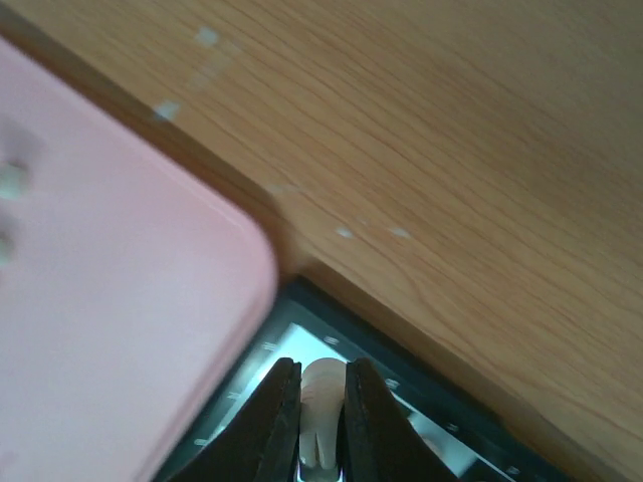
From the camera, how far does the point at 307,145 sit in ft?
0.573

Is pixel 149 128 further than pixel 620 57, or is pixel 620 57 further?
pixel 149 128

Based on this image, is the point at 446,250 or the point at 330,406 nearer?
the point at 330,406

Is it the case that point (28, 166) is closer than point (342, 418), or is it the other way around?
point (342, 418)

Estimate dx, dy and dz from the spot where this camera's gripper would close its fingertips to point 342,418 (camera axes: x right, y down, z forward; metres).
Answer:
(0.004, 0.008, -0.003)

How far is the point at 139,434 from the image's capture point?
21.1 cm

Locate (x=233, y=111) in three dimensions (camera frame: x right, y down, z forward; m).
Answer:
(-0.040, -0.058, 0.178)

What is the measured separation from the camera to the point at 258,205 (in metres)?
0.182

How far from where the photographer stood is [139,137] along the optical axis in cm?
17.6

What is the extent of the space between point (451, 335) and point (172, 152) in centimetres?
15.5

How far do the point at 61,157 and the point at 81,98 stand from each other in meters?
0.036

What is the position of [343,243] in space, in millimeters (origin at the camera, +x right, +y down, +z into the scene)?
(10, 1, 179)

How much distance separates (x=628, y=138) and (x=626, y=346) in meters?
0.087

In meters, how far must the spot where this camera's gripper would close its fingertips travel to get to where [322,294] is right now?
0.082

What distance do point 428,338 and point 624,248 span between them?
0.089m

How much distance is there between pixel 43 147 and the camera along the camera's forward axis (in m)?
0.193

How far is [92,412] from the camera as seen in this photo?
21.4 centimetres

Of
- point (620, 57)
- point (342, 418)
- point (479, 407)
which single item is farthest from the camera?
point (479, 407)

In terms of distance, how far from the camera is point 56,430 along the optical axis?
22.0 centimetres

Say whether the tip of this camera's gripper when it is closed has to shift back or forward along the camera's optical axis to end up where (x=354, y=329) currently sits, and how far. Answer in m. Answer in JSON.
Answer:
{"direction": "forward", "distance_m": 0.074}

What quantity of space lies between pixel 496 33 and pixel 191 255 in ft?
0.537

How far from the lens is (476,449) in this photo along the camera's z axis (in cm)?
16.7

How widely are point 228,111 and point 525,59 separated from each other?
0.126 meters

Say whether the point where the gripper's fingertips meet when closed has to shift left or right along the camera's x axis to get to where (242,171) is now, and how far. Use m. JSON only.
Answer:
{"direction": "left", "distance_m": 0.038}

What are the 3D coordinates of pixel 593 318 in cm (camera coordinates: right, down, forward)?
(11.6, 3.4, 16.7)

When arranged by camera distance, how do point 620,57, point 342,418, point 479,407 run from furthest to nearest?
point 479,407, point 620,57, point 342,418

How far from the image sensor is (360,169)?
173 mm
